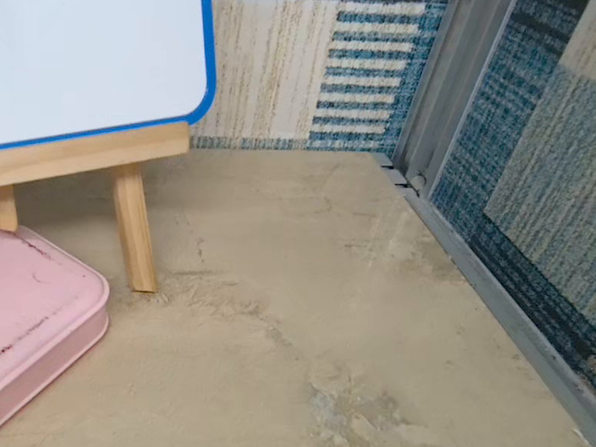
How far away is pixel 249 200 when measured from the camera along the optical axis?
399 mm

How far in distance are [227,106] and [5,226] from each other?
0.914 feet

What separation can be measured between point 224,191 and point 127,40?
0.544ft

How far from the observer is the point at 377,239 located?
0.391 metres

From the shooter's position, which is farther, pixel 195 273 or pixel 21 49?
pixel 195 273

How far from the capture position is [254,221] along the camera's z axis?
0.375 meters

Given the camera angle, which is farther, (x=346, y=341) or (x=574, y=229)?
(x=574, y=229)

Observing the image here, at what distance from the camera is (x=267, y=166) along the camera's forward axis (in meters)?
0.445

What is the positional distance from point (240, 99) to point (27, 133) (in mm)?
275

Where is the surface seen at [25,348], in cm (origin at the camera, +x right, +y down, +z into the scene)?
(-11.7, 5.1, 20.1)

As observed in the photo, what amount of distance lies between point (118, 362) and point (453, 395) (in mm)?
168

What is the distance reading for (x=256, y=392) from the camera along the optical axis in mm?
256

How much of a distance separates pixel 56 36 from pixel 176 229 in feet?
0.496

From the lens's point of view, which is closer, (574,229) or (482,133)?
(574,229)

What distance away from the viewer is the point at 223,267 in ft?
1.073

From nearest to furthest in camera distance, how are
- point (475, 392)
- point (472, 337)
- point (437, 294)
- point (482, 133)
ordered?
point (475, 392) → point (472, 337) → point (437, 294) → point (482, 133)

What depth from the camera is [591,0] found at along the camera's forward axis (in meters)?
0.411

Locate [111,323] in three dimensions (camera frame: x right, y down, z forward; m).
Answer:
(-0.100, 0.050, 0.264)

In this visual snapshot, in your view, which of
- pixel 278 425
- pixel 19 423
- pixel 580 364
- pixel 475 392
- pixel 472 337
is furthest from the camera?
pixel 580 364

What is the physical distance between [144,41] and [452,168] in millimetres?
341

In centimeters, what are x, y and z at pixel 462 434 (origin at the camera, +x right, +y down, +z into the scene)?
(7.2, 9.3, 27.1)

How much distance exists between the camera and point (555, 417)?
0.296 meters

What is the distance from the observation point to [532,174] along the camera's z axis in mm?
445
